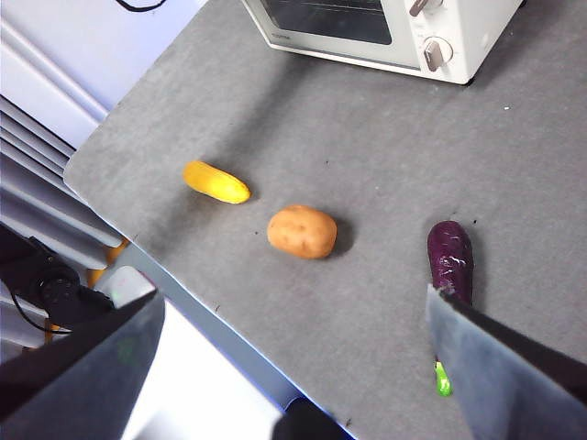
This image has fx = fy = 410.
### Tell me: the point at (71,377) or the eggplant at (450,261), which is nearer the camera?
The point at (71,377).

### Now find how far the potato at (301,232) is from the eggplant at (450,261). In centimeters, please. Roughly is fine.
16 cm.

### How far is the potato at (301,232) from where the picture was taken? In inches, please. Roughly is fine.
19 in.

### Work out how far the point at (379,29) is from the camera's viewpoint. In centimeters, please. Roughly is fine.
52 cm.

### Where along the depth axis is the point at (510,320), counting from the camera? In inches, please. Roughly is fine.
16 in.

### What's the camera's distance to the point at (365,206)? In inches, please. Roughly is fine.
20 in.

